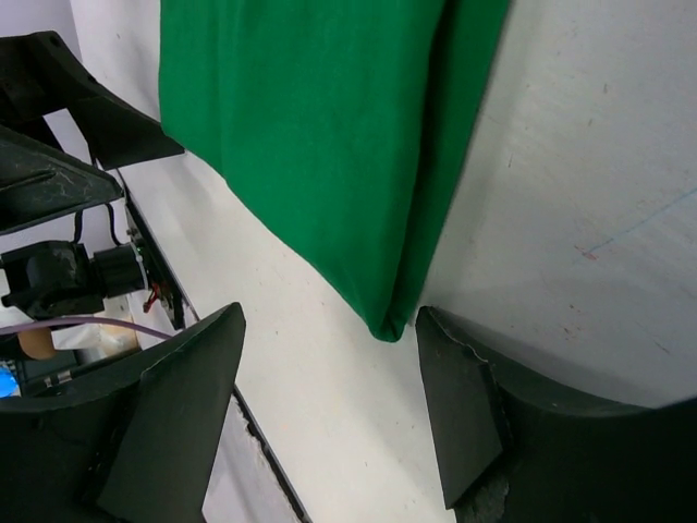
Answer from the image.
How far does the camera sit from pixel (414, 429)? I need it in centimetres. About 17.5 centimetres from the camera.
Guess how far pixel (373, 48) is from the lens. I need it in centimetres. 11.1 centimetres.
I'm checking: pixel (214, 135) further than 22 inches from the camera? nope
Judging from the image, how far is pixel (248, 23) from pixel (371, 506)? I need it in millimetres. ~233 millimetres
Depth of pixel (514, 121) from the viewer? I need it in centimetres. It's roughly 10.3 centimetres from the lens.
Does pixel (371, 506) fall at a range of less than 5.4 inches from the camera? nope
